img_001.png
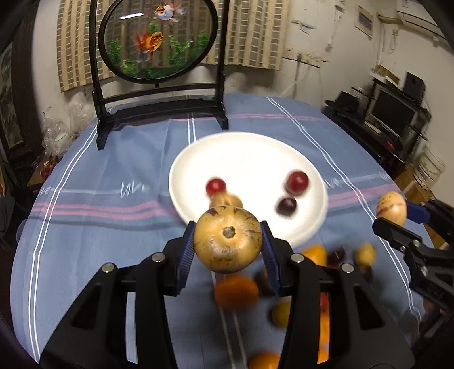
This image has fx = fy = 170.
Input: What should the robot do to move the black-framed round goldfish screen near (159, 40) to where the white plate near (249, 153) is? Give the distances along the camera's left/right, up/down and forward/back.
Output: right by 21.0 cm, down by 28.2 cm, forward by 5.3 cm
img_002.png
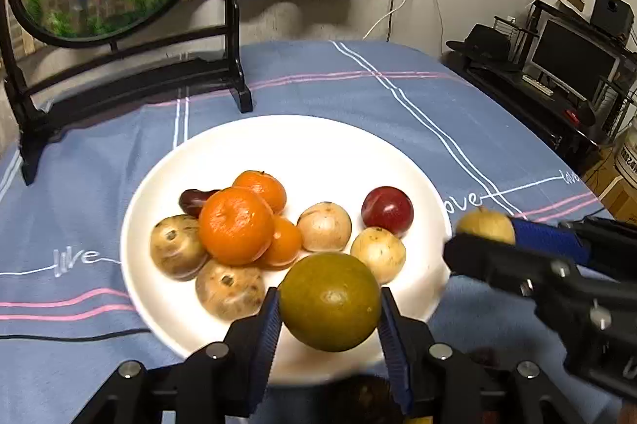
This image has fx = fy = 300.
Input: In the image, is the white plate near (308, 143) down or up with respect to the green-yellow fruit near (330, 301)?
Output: up
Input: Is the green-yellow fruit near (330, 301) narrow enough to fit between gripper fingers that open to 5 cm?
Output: yes
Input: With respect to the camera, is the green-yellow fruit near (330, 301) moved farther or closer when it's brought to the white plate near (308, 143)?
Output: farther
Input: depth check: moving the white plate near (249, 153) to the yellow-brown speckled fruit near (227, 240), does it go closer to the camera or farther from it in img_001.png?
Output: closer
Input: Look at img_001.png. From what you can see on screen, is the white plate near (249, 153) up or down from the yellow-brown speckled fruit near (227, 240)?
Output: up
